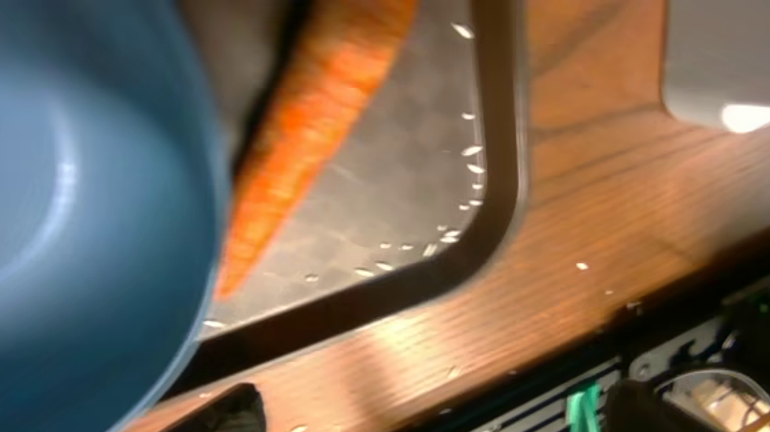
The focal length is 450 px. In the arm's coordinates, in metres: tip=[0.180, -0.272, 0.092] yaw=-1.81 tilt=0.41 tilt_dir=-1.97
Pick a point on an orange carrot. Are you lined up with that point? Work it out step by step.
Orange carrot: pixel (356, 29)
Going straight down, the gripper lands at: (328, 215)
Gap right in the picture ~ 0.008 m
Gap up in the picture ~ 0.068 m
Picture right, in the arm's axes = (cos(yaw), sin(yaw)) = (cos(-1.81), sin(-1.81)) = (-0.237, -0.972)
Picture up, in the arm's axes = (-sin(yaw), cos(yaw)) = (0.972, -0.237)
Move = gap right * picture right + gap up * picture up = 0.008 * (-0.237, -0.972) + 0.068 * (0.972, -0.237) = (0.064, -0.024) m
Goal = tip + move = (0.180, -0.272) + (0.064, -0.024) = (0.244, -0.296) m
Distance to move = sqrt(0.064**2 + (-0.024)**2) = 0.068 m
Lined up (within 0.02 m)? 0.068 >= 0.02, so no
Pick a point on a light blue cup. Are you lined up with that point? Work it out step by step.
Light blue cup: pixel (109, 173)
Going straight down, the gripper lands at: (328, 215)
Gap right in the picture ~ -0.066 m
Gap up in the picture ~ 0.028 m
Picture right, in the arm's axes = (cos(yaw), sin(yaw)) = (cos(-1.81), sin(-1.81)) = (-0.237, -0.972)
Picture up, in the arm's axes = (-sin(yaw), cos(yaw)) = (0.972, -0.237)
Move = gap right * picture right + gap up * picture up = -0.066 * (-0.237, -0.972) + 0.028 * (0.972, -0.237) = (0.043, 0.058) m
Goal = tip + move = (0.180, -0.272) + (0.043, 0.058) = (0.223, -0.214) m
Distance to move = sqrt(0.043**2 + 0.058**2) = 0.072 m
Lined up (within 0.02 m)? 0.072 >= 0.02, so no
